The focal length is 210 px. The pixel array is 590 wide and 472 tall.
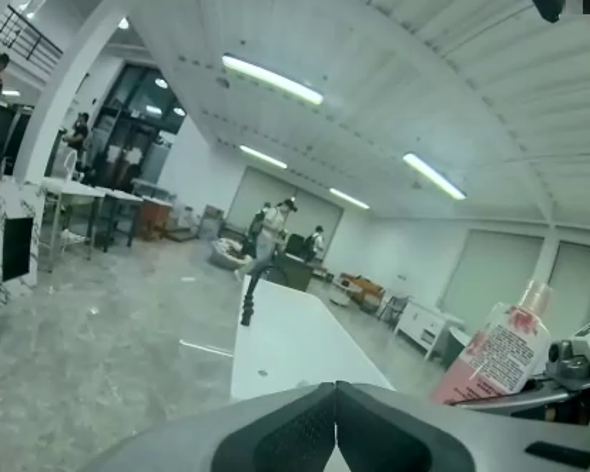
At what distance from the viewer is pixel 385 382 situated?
31.99 inches

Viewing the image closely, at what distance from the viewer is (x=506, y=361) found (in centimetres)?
10.2

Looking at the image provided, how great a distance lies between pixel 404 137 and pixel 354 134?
83.1 centimetres

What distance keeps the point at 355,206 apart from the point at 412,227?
2.19 meters

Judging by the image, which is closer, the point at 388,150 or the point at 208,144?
the point at 388,150

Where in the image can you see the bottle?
(495, 357)

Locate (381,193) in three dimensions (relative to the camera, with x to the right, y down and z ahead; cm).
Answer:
(204.1, -108.4, 497.2)

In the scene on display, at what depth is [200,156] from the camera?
670.1cm

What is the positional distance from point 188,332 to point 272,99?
11.292ft

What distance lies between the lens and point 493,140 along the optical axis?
5.752 ft

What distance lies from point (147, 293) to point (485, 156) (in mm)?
4159

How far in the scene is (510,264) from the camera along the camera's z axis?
96.24 inches

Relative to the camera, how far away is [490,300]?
254.5cm

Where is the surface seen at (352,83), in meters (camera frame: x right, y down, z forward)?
(0.602, -1.791, 2.256)

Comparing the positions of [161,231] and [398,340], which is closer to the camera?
[398,340]

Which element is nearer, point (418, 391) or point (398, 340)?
point (418, 391)

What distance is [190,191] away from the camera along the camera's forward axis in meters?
6.64

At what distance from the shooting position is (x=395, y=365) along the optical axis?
2233 millimetres
